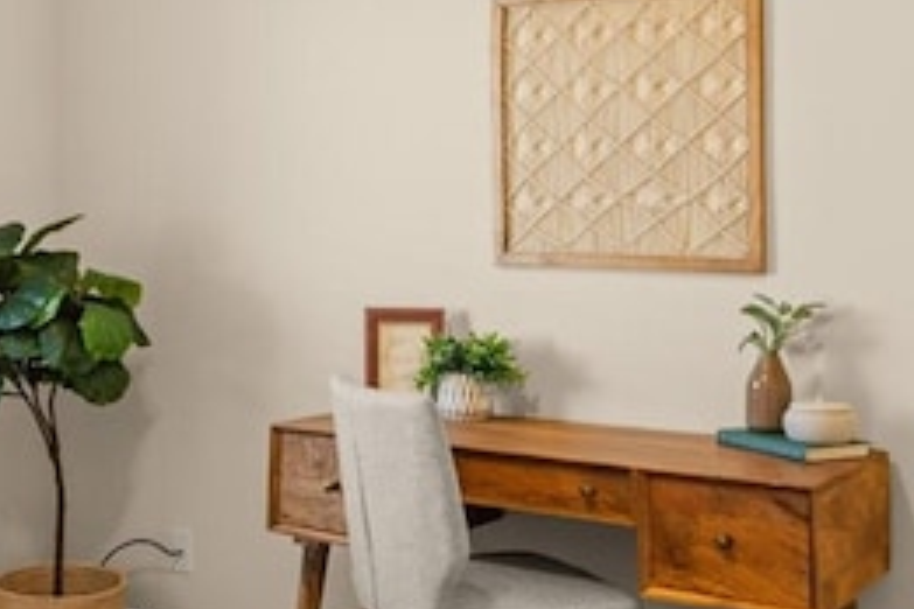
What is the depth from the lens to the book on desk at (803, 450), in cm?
273.3
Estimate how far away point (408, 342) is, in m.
3.42
